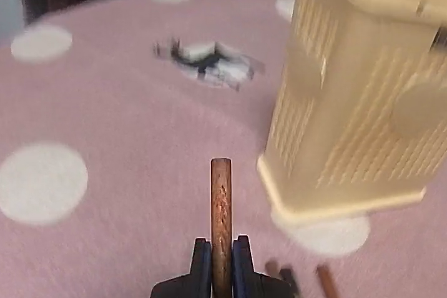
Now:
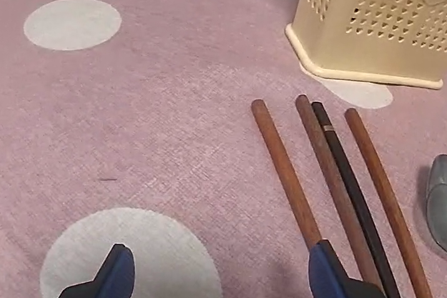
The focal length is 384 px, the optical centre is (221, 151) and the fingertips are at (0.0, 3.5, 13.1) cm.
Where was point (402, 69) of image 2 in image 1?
[382, 192]
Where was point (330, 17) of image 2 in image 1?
[300, 168]
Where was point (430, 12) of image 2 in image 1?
[409, 141]
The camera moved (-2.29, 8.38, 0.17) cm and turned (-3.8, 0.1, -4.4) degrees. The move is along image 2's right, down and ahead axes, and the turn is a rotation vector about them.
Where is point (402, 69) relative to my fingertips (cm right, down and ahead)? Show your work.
Same point in image 1: (382, 192)
Lens distortion: too large to triangulate
Depth by eye: about 25.6 cm
Right of the camera: about 13.4 cm
Down from the camera: about -6.1 cm
Offset = (right, down, depth) - fingertips = (13.4, -6.1, 25.6) - (0.0, 3.5, 13.1) = (13.4, -9.6, 12.5) cm
Between the fingers? no
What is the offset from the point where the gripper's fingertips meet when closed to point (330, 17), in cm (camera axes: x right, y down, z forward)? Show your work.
Same point in image 1: (300, 168)
Lens distortion: too large to triangulate
Depth by eye: about 21.9 cm
Right of the camera: about 6.7 cm
Down from the camera: about -8.2 cm
Offset = (right, down, depth) - fingertips = (6.7, -8.2, 21.9) - (0.0, 3.5, 13.1) = (6.7, -11.7, 8.8) cm
Between the fingers? no
